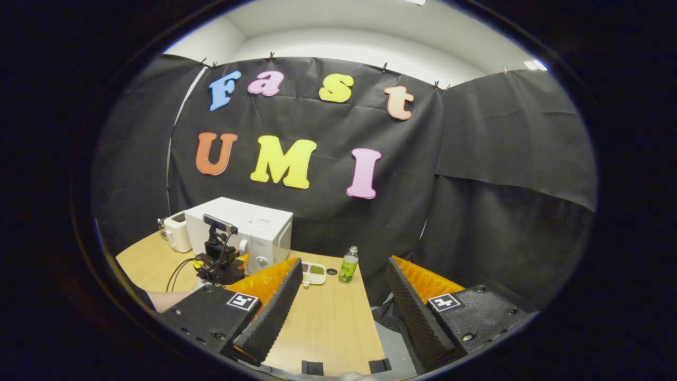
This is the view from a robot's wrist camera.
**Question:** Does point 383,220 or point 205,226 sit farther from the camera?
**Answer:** Point 383,220

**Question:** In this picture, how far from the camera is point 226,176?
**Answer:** Roughly 854 mm

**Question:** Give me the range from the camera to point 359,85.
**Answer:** Roughly 831 mm

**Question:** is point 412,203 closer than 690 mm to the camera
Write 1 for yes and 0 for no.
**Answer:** 0

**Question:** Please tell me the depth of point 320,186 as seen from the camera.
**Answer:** Roughly 930 mm

